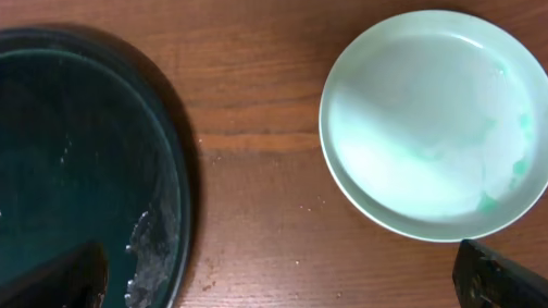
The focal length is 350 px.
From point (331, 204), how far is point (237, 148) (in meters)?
0.096

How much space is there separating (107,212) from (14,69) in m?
0.173

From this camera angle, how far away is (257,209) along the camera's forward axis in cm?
31.0

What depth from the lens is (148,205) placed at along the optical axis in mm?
314

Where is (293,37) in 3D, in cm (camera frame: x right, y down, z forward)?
(1.8, -10.9, 32.7)

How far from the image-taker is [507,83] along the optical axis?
0.969 feet

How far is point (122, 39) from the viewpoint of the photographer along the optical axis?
344mm

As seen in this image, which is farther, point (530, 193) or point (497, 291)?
point (530, 193)

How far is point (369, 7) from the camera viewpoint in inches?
12.72

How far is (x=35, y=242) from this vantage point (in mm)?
321

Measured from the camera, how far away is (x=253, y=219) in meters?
0.309

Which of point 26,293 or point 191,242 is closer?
point 26,293

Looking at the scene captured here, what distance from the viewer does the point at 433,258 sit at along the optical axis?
290 millimetres

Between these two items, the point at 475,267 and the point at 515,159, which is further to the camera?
the point at 515,159

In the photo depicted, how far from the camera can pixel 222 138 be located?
0.321 m

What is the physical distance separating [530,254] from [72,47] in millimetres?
439

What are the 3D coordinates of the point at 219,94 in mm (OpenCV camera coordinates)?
(-51, -56, 327)

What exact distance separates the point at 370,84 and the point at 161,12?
21.4cm

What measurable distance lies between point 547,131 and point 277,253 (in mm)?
241

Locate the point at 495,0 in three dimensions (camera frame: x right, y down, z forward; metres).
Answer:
(0.201, -0.139, 0.312)

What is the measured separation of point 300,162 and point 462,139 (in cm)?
13.8
